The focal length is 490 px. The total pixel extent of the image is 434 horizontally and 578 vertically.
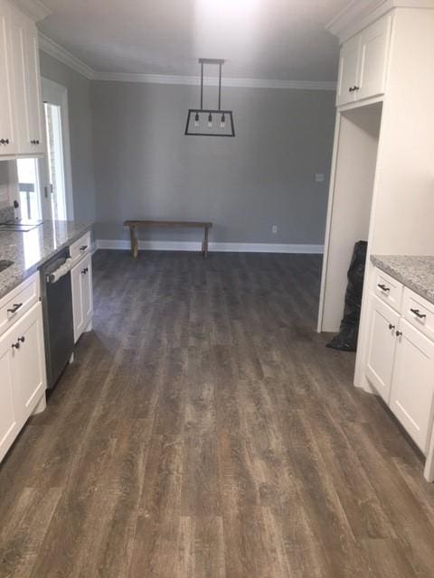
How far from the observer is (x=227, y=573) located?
5.81 feet

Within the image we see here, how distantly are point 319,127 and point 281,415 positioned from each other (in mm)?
5222

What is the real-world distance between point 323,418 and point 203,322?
5.80 ft

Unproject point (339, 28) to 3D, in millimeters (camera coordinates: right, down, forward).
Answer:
(883, -1881, 3502)

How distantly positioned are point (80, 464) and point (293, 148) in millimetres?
5769

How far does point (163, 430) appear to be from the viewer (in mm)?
2684

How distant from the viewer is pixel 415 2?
263cm

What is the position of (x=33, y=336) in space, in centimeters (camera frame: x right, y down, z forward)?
(-98, 25, 260)

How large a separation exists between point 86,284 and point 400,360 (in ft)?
7.80

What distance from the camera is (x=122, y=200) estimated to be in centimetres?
714

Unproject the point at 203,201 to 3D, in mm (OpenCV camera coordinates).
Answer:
(-194, -1290, 7180)

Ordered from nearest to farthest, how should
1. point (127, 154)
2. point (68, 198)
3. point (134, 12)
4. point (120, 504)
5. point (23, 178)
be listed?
point (120, 504) < point (134, 12) < point (23, 178) < point (68, 198) < point (127, 154)

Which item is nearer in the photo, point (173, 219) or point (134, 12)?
point (134, 12)

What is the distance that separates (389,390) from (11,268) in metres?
2.12

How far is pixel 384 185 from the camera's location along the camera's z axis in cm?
291

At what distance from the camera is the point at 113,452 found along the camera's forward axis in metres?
2.46

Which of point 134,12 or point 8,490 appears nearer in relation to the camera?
point 8,490

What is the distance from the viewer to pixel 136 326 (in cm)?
423

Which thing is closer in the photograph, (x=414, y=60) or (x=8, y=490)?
(x=8, y=490)

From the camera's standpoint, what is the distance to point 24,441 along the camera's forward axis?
8.32 feet

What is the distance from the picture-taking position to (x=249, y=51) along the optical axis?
4691 mm

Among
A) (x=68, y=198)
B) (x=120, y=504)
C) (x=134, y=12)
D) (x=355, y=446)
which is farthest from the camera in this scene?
(x=68, y=198)

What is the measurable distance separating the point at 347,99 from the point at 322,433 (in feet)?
7.57
